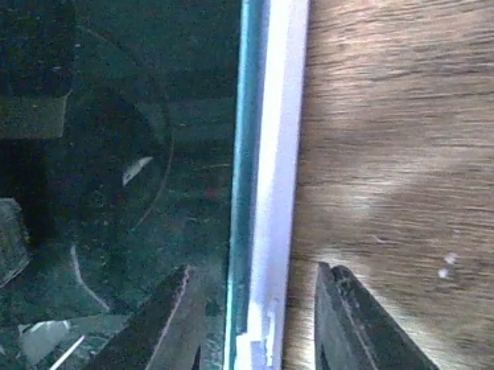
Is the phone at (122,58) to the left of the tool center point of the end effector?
Yes.
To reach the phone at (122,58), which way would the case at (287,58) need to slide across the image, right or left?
Left.
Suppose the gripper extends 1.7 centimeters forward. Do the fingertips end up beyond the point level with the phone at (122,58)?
No.
